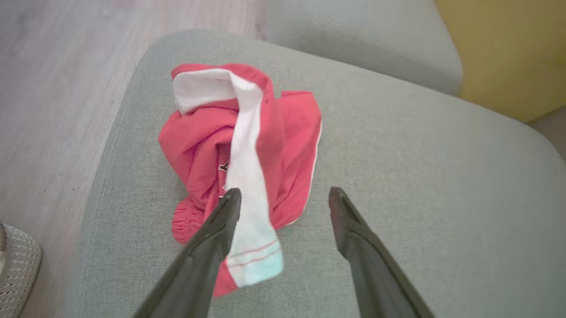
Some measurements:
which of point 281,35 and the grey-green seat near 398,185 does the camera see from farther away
point 281,35
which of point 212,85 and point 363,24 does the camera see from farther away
point 363,24
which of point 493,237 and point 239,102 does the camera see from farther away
point 493,237
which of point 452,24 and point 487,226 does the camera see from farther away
point 452,24
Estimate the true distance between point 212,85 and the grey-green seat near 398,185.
approx. 334 millimeters
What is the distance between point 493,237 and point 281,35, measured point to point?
approx. 638 millimeters
